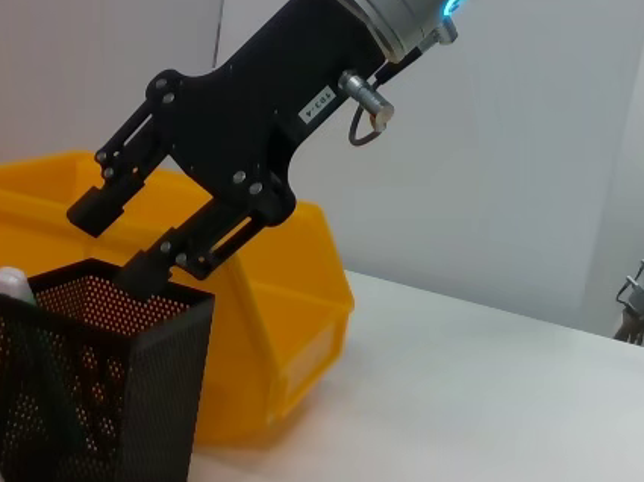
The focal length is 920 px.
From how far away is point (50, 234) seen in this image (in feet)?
1.666

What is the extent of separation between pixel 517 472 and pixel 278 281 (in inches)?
7.56

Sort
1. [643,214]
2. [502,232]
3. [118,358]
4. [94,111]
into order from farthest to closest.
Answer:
[643,214] → [502,232] → [94,111] → [118,358]

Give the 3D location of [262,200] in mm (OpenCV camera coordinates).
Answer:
(-25, -17, 386)

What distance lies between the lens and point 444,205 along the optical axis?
2.898ft

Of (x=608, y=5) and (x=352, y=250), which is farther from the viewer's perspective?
(x=352, y=250)

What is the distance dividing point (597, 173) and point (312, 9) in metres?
0.535

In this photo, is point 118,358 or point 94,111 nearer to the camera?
point 118,358

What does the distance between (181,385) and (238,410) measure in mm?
82

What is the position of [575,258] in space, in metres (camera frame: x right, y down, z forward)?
(0.237, 0.016, 0.860)

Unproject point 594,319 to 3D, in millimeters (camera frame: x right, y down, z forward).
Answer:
(757, 217, 2551)

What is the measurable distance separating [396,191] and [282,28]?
1.746 ft

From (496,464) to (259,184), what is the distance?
0.267 m

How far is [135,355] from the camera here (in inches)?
14.82

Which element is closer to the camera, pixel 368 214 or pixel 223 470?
pixel 223 470

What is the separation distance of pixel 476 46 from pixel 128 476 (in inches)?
22.45

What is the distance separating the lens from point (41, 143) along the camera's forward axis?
27.28 inches

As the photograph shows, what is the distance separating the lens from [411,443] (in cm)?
56.3

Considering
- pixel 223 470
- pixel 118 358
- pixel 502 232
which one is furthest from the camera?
pixel 502 232

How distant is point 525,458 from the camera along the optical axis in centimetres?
56.5

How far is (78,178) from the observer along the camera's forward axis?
64.0 cm

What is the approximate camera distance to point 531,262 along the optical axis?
2.859ft

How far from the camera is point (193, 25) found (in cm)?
86.8
